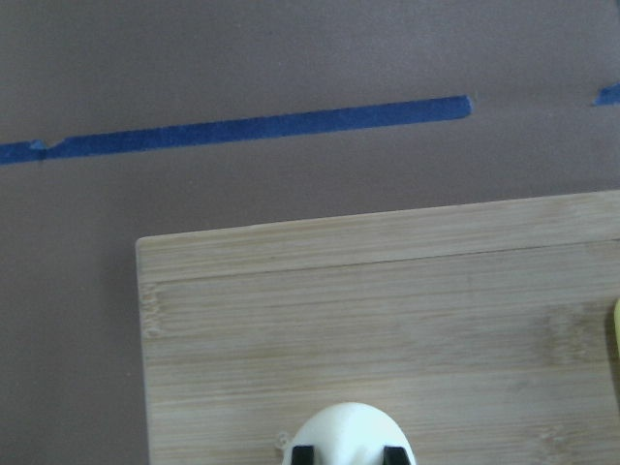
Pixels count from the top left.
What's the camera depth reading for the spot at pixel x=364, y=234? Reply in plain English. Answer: Estimated at 182 millimeters.
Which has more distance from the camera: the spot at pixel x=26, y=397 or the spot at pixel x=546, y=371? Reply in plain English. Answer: the spot at pixel x=26, y=397
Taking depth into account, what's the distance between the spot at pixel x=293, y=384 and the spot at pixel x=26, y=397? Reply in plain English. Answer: Approximately 127 millimeters.
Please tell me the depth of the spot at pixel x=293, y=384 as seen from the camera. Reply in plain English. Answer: That's 180 millimeters.
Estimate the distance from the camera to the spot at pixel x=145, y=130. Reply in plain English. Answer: The spot at pixel x=145, y=130 sits about 208 millimeters away.
